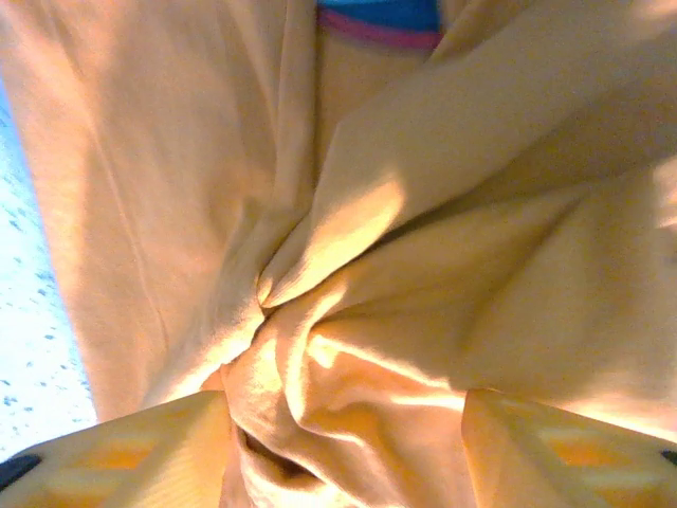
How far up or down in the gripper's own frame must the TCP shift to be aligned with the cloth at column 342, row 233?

Up: 0.035 m

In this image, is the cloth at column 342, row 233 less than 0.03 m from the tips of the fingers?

Nope

